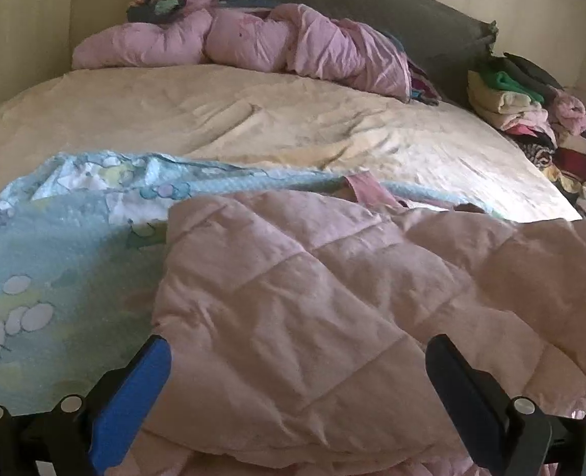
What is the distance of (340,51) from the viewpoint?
0.980m

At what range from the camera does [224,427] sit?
0.394 feet

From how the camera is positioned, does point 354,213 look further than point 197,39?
No

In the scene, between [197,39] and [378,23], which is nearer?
[197,39]

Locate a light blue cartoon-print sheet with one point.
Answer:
(17,296)

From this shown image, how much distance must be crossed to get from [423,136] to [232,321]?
0.774 meters

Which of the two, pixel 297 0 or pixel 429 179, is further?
pixel 297 0

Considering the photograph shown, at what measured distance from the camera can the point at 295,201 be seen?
227 millimetres

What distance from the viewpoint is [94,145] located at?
43.8cm

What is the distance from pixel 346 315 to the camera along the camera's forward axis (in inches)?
6.36

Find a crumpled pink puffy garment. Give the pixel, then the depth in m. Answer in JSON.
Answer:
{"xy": [246, 41], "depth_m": 0.981}

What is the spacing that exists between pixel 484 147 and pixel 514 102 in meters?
0.674

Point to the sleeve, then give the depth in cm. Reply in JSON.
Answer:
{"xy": [399, 316], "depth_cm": 16.5}

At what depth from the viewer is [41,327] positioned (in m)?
0.181

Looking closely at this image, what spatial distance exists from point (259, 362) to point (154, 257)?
16.7cm

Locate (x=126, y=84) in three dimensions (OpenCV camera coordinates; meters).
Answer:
(-0.494, -0.462, 0.758)

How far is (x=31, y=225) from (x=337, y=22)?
1249mm

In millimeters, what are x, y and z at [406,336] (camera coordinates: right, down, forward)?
(60, 52, 153)

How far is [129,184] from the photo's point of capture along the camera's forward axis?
0.344 metres

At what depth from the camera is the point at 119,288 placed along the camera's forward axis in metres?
0.228
